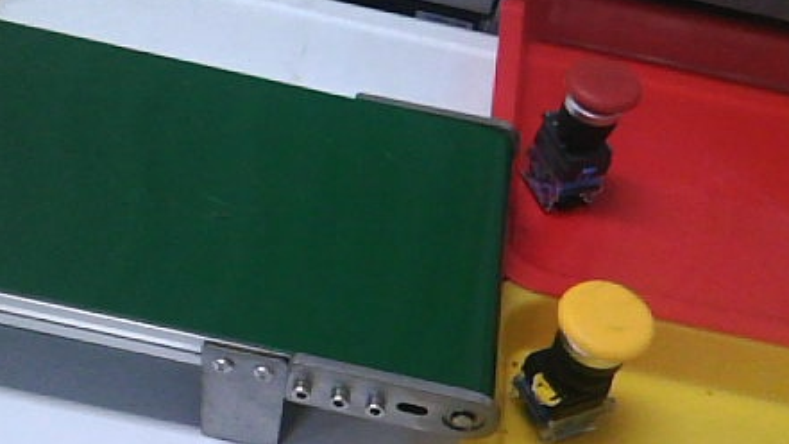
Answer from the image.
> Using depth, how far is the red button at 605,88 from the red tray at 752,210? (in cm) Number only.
13.6
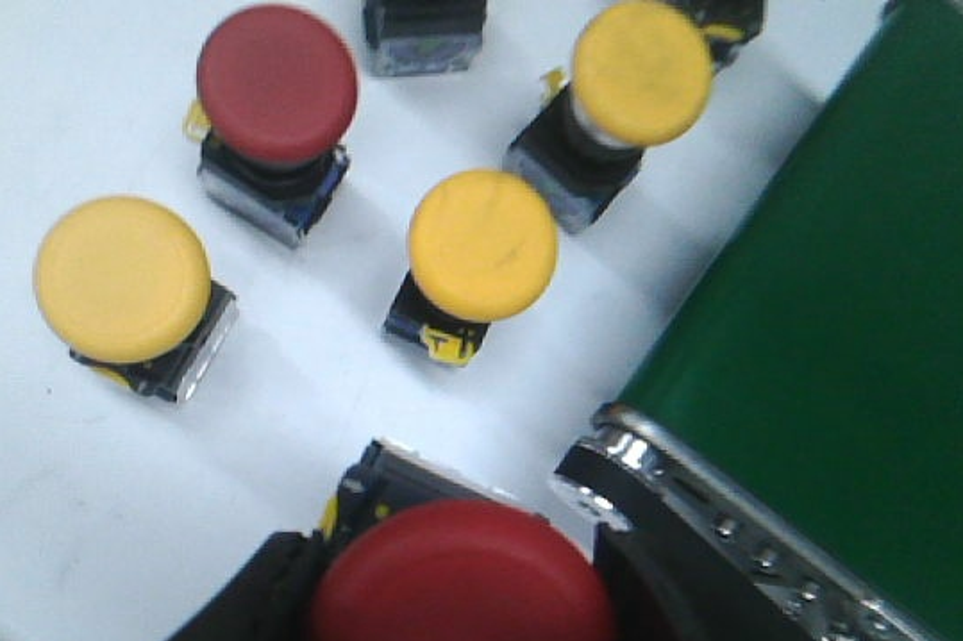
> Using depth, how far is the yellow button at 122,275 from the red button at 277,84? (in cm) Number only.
5.9
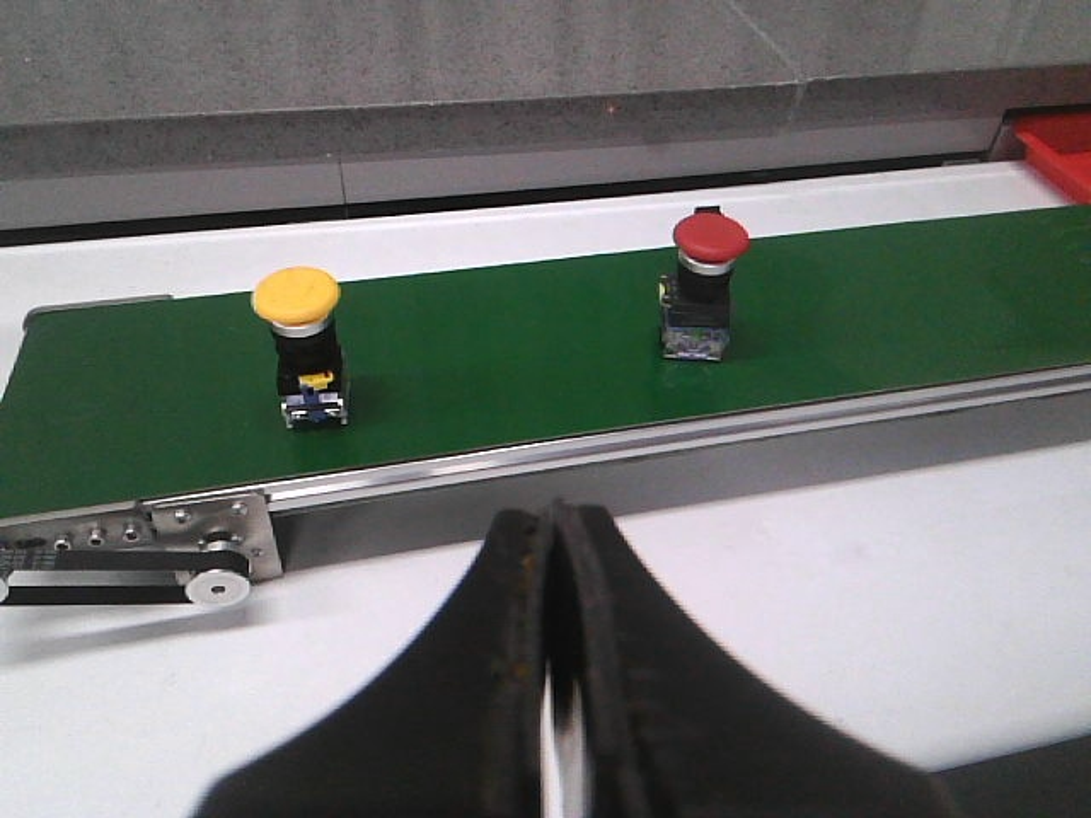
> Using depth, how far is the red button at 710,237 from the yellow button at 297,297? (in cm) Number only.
20.2
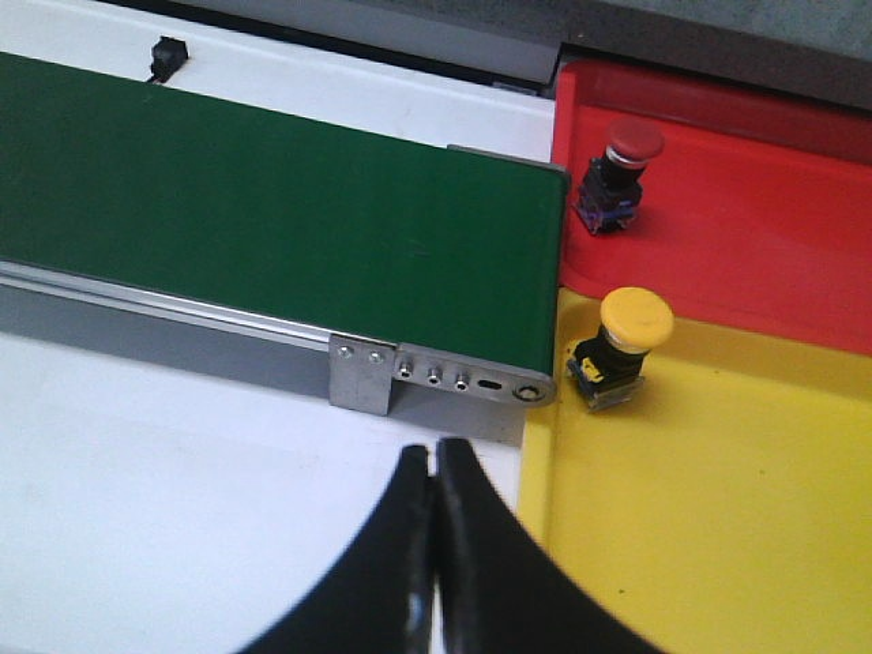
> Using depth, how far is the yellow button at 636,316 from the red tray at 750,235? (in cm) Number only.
21.0
